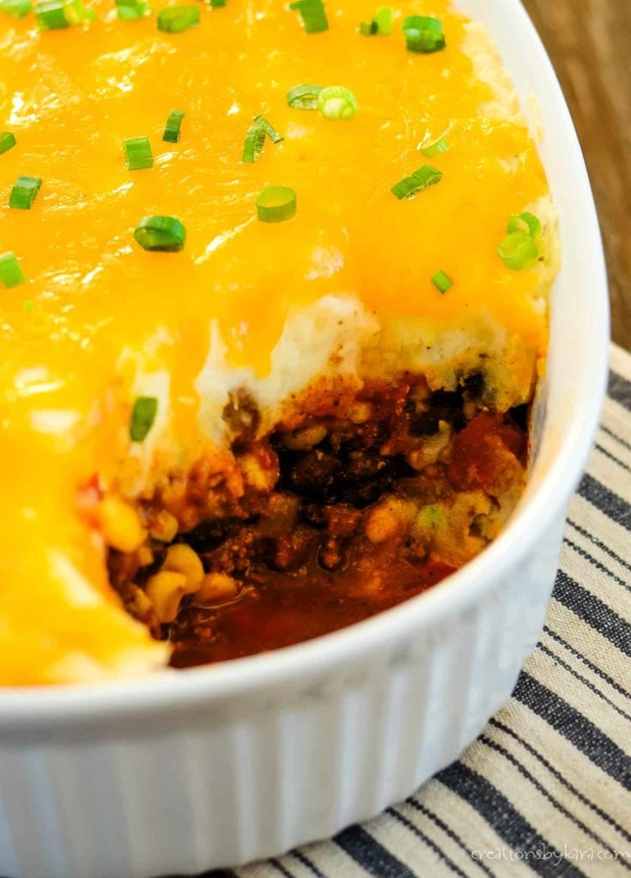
[INFO] the green onion slice near (x=417, y=182) distance from the point at (x=415, y=621): 10 cm
[INFO] depth of the green onion slice near (x=417, y=182): 34 cm
[INFO] distant one of the point at (x=415, y=621), the point at (x=489, y=336): The point at (x=489, y=336)
[INFO] distance camera to the corn kernel near (x=166, y=594): 33 cm
[INFO] distance from camera to the point at (x=13, y=417): 30 cm
